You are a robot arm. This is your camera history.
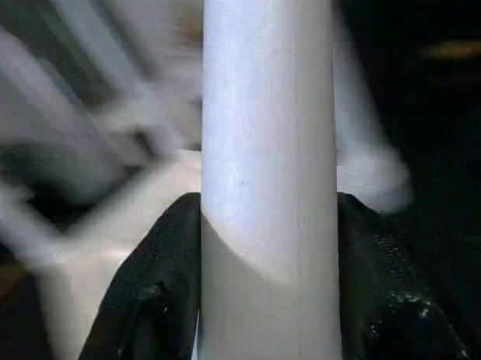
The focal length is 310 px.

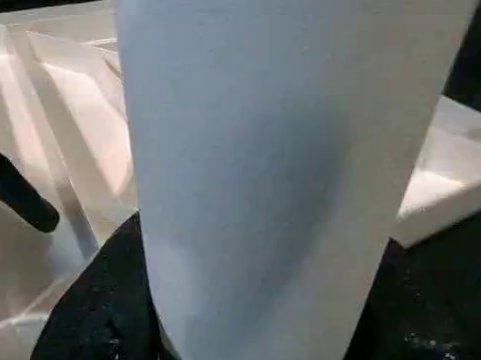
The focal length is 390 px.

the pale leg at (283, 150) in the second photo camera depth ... 5 cm
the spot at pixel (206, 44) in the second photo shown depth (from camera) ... 4 cm
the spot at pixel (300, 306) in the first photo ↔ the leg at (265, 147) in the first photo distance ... 4 cm
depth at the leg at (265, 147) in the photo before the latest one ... 8 cm
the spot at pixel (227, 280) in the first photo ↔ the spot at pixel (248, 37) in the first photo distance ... 7 cm
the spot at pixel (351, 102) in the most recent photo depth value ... 5 cm
